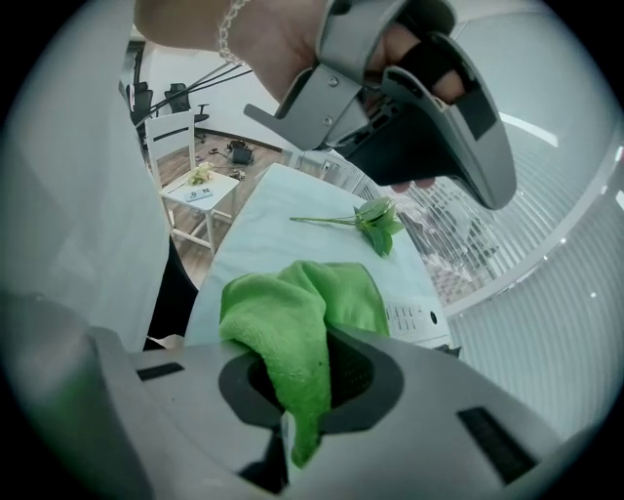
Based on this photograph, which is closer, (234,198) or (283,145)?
(234,198)

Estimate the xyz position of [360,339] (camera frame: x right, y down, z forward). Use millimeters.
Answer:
(26, 50, 74)

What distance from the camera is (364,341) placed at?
0.07 metres

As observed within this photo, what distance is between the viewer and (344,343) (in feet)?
0.24

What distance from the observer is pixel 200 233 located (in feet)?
3.31

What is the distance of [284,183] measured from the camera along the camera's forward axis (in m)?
0.40

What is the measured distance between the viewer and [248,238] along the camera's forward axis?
0.793 ft

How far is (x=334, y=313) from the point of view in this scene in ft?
0.33

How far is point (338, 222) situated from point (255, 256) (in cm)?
22.0

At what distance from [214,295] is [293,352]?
0.16m

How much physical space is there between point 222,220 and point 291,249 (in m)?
1.21

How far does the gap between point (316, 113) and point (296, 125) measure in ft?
0.04

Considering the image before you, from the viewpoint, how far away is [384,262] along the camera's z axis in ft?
1.20

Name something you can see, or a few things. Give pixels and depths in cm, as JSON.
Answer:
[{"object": "cloth", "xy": [293, 323], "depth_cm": 7.7}]

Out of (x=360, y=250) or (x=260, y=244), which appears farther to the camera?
(x=360, y=250)

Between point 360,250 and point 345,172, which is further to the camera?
point 345,172

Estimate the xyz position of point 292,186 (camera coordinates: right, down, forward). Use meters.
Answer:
(-0.064, -0.189, 0.410)

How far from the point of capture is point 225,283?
0.18m
